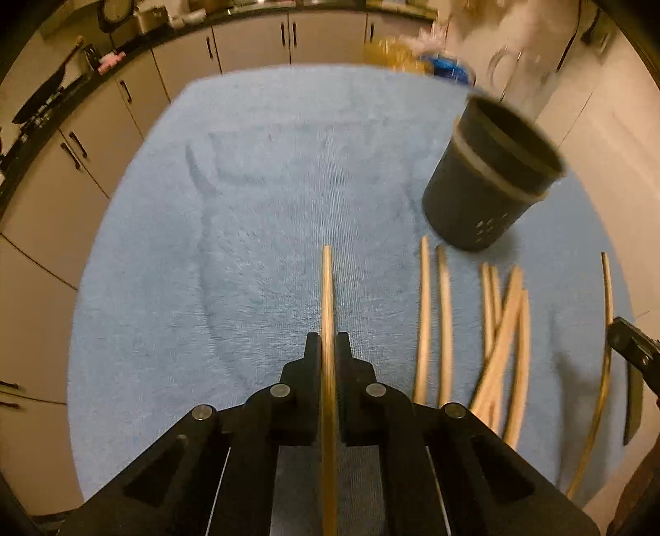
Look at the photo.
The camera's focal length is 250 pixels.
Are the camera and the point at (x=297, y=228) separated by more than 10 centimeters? Yes
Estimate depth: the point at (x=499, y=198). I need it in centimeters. I'd estimate 11.7 centimeters.
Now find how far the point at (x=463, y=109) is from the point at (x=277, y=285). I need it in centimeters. Just about 37.3 centimeters.
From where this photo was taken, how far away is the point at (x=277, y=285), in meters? It's about 0.162 meters away.
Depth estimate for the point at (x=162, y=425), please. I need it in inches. The camera is 4.6 inches from the point at (x=162, y=425).
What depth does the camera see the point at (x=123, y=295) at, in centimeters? Roughly 15.2 centimeters.
